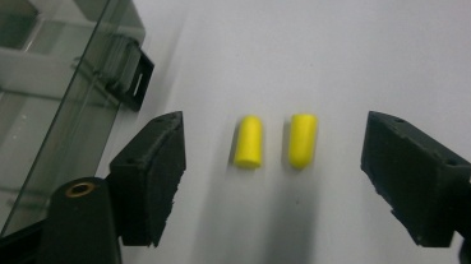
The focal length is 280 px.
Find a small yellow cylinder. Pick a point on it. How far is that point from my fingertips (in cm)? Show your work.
Where the fingertips would meet: at (273, 130), depth: about 11.4 cm
Small yellow cylinder: at (246, 160), depth: about 12.4 cm
Ahead = object depth - fingertip depth = 12.4 - 11.4 = 1.0 cm
Right of the fingertips: about -1.1 cm
Down from the fingertips: about 1.4 cm
Distance = sqrt(ahead^2 + right^2 + down^2) = sqrt(1.0^2 + (-1.1)^2 + 1.4^2) = 2.0 cm
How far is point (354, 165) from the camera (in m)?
0.139
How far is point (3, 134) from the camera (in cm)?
13.3
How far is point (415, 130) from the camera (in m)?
0.079
